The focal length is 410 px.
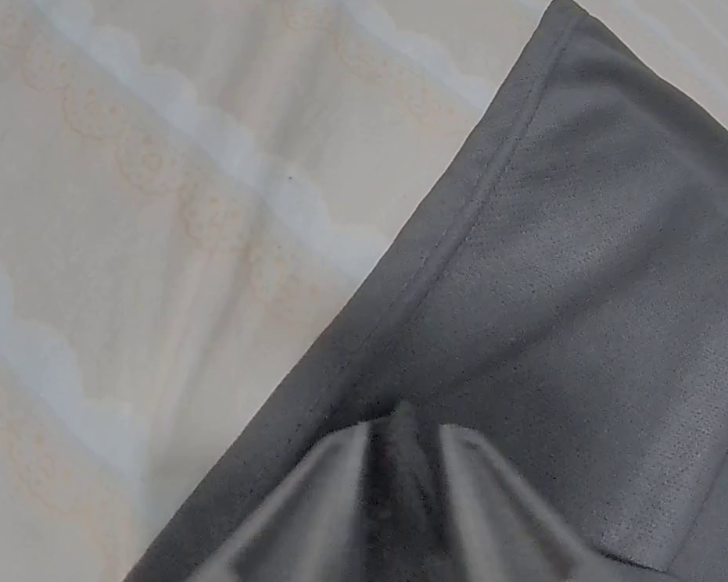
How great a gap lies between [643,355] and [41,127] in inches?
7.96

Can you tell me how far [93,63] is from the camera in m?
0.106

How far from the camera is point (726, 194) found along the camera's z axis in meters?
0.141

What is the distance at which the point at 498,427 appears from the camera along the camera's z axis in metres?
0.102

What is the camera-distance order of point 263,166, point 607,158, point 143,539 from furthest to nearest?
point 607,158
point 263,166
point 143,539

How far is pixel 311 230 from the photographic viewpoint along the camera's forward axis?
4.31 inches

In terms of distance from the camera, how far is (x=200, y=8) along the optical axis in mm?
118

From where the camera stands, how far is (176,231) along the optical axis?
0.102 meters

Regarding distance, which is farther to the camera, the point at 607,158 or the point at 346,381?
the point at 607,158

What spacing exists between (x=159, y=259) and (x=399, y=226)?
0.214 ft

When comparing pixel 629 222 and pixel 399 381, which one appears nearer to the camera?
pixel 399 381

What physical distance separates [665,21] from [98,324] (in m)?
0.321

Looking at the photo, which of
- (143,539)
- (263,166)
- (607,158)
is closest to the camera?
(143,539)

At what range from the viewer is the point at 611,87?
140 mm

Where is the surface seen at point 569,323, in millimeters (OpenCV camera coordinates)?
(61, 11, 113)

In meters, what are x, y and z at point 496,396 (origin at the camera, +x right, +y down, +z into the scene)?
(0.035, 0.029, 0.104)

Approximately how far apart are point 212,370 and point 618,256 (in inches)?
5.07

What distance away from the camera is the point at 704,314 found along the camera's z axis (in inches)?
4.88

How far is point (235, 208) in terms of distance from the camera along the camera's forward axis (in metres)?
0.106

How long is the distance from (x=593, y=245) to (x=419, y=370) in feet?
0.238

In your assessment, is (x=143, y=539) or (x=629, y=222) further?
(x=629, y=222)

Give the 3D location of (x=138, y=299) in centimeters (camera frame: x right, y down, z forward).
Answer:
(-5.7, 0.3, 9.7)

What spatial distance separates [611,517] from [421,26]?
181 mm
